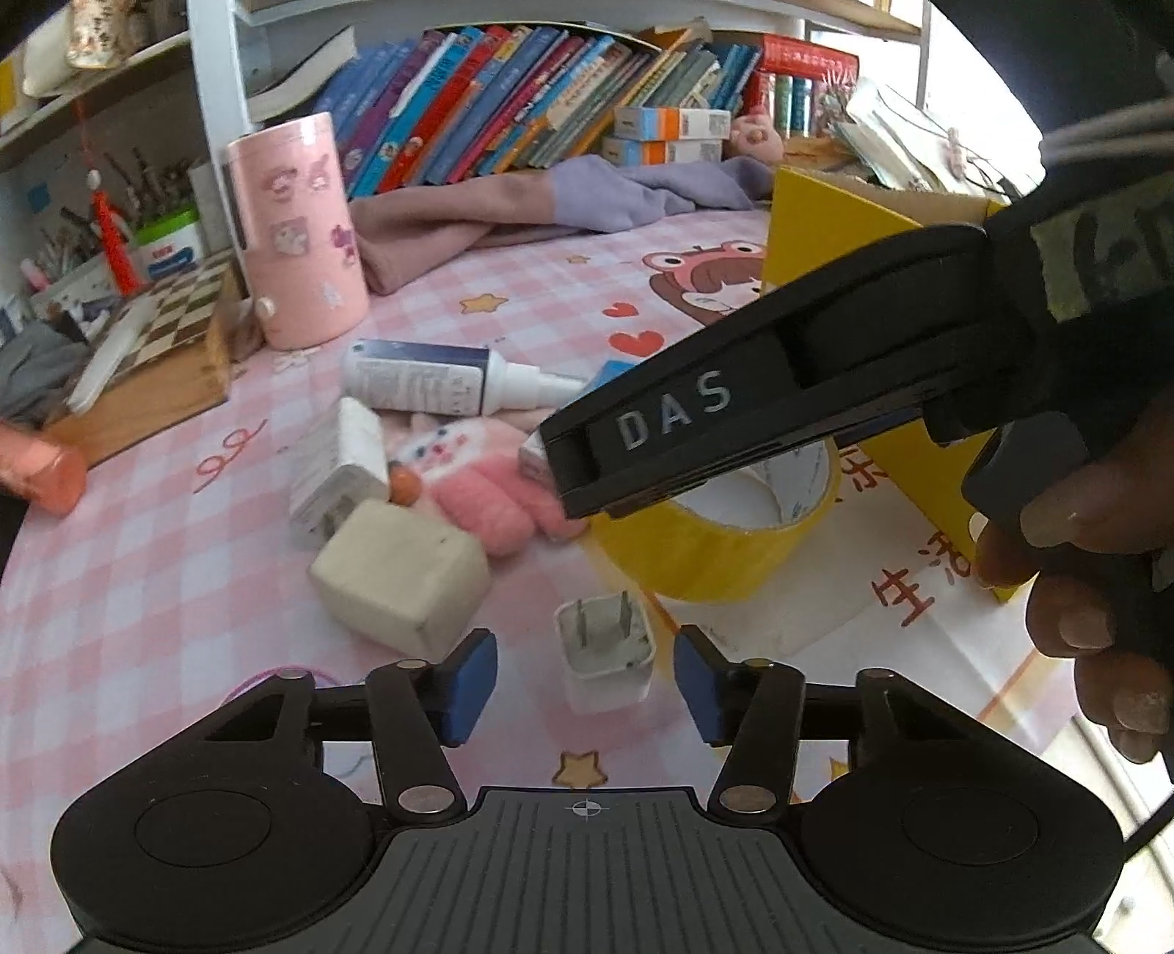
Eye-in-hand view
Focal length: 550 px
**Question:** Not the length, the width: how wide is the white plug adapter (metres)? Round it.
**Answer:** 0.03 m

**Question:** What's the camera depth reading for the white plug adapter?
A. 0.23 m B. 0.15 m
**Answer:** B

